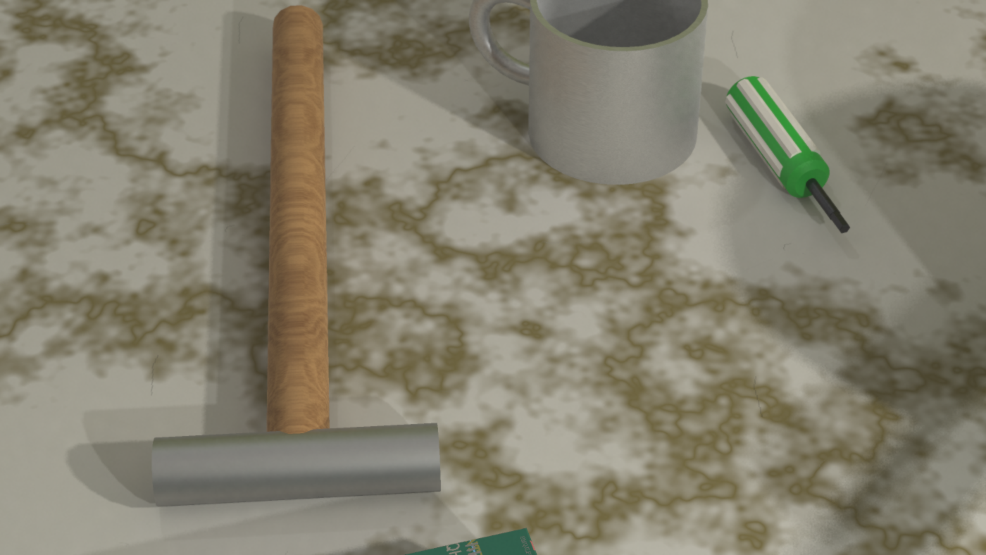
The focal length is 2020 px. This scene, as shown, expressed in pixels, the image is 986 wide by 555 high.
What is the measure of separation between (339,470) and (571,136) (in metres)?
0.23

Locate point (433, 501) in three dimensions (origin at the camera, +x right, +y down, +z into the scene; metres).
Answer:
(-0.023, 0.088, 0.791)

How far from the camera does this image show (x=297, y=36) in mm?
983

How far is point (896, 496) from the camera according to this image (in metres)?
0.79

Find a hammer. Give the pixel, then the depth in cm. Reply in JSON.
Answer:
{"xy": [296, 336], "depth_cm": 82.5}

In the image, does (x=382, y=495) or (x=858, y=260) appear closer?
(x=382, y=495)

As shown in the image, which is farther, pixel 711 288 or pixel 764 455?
pixel 711 288

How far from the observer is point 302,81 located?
956mm

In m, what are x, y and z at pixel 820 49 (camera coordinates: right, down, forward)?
(0.165, -0.115, 1.019)

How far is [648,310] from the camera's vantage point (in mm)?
874

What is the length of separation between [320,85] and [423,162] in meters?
0.06

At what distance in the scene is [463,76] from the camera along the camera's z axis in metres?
1.00

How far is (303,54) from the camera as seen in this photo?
97.3cm

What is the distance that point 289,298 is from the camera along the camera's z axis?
842 millimetres

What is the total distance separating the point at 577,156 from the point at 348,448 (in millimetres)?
219

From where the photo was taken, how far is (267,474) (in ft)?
2.54

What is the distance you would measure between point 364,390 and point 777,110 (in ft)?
0.81

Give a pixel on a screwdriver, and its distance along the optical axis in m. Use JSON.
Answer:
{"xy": [782, 143], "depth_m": 0.926}
